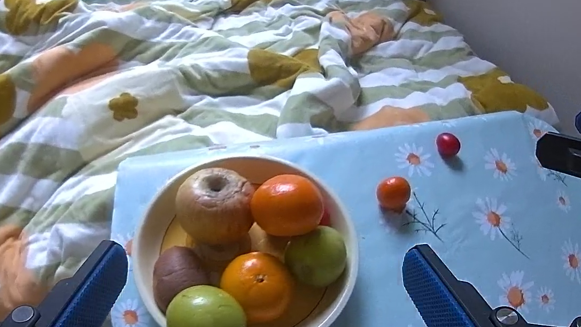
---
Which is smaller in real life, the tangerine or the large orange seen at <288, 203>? The tangerine
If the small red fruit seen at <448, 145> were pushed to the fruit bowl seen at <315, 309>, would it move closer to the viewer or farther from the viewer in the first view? Closer
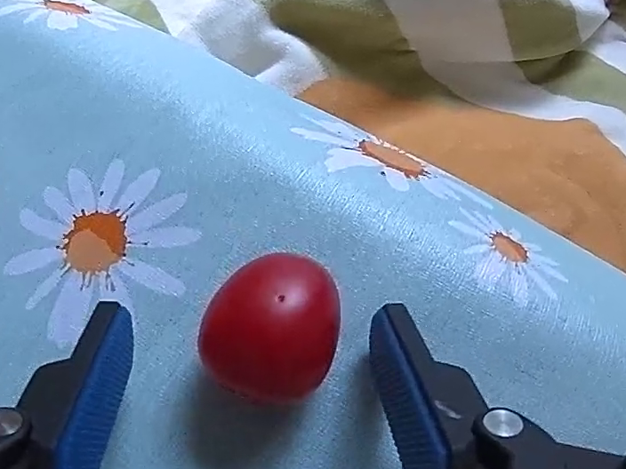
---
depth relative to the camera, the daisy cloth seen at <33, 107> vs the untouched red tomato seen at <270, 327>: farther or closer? Farther
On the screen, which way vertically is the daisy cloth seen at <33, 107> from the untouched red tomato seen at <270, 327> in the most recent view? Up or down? Up
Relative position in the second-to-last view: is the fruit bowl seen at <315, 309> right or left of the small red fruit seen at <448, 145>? Left
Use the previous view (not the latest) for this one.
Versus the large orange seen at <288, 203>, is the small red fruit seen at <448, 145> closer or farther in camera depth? Farther
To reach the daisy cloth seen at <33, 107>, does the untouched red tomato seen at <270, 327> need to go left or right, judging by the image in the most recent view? Left
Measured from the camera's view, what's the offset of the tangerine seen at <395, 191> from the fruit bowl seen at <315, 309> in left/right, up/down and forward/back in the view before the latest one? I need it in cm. 9.2 cm to the right, 9.6 cm up, 6.2 cm forward
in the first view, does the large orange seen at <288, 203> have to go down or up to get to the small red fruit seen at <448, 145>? Up
